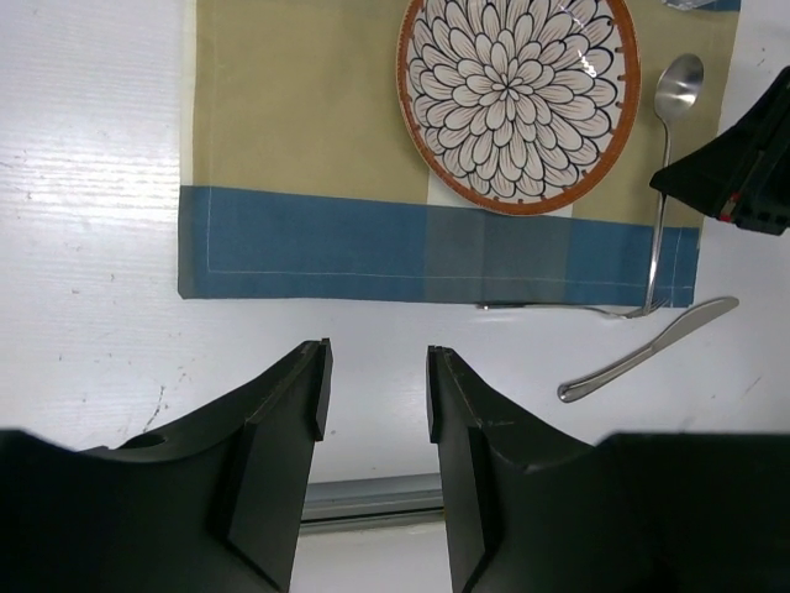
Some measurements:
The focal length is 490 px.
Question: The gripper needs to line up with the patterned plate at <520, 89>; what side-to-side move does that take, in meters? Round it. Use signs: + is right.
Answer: 0.11

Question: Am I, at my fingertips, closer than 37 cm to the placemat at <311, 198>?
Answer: yes

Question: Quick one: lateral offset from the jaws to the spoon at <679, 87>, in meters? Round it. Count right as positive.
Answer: 0.26

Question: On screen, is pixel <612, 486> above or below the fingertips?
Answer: below

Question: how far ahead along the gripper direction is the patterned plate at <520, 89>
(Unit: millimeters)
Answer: 303

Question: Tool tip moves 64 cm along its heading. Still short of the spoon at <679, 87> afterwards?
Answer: no

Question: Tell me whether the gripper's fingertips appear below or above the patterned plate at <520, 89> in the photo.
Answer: below

